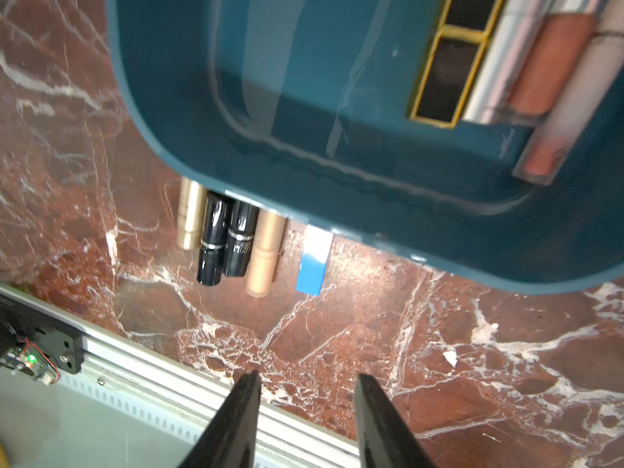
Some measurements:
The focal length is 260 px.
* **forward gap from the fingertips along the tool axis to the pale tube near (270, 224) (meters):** 0.11
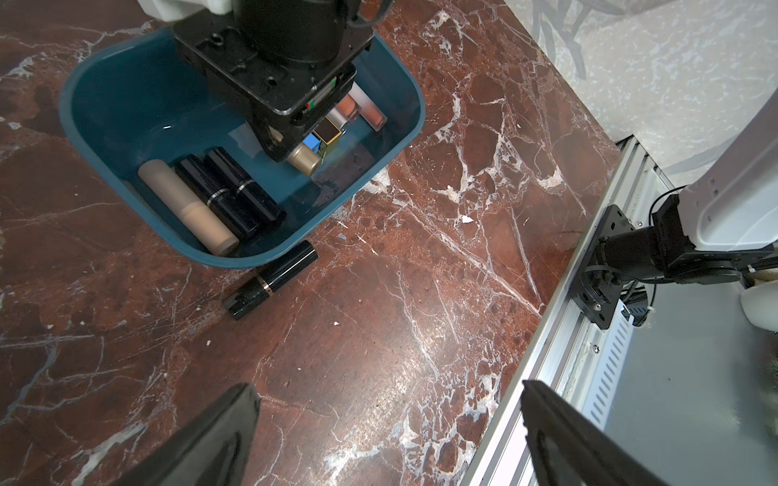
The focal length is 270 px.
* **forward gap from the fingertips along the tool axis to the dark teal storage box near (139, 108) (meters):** 0.16
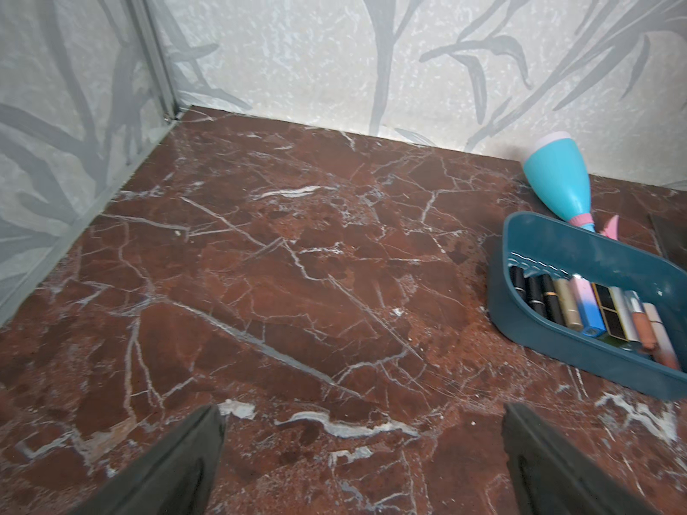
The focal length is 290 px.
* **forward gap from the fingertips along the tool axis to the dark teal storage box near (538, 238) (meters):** 0.30
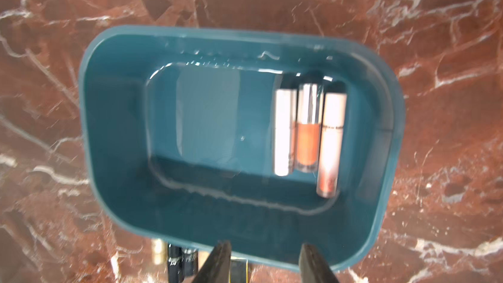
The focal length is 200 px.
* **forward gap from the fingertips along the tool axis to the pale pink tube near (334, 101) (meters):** 0.11
